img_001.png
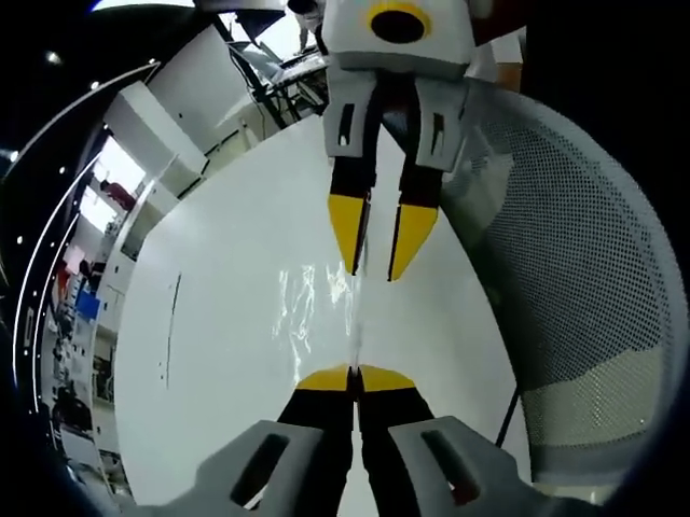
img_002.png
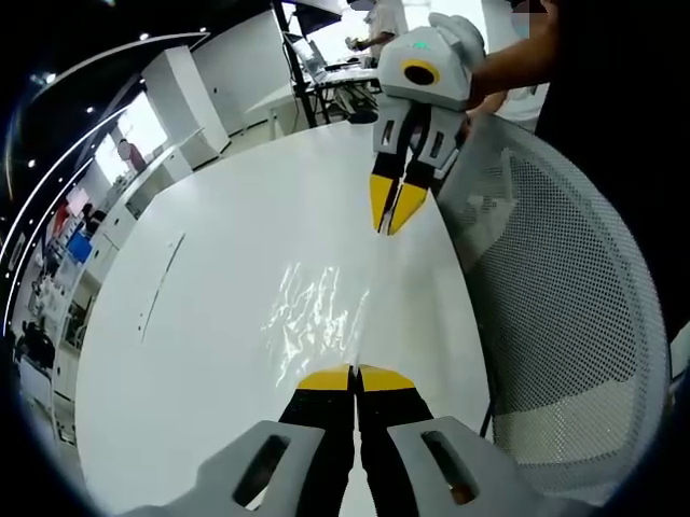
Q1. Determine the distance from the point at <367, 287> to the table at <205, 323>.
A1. Around 26.2 centimeters.

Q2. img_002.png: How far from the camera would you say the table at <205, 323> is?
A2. Around 30.1 centimeters.

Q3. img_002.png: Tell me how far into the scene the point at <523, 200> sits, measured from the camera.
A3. Around 19.7 centimeters.

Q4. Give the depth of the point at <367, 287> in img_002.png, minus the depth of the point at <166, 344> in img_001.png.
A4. -8.1 centimeters.

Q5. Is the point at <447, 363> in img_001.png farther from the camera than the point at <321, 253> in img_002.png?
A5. Nope.

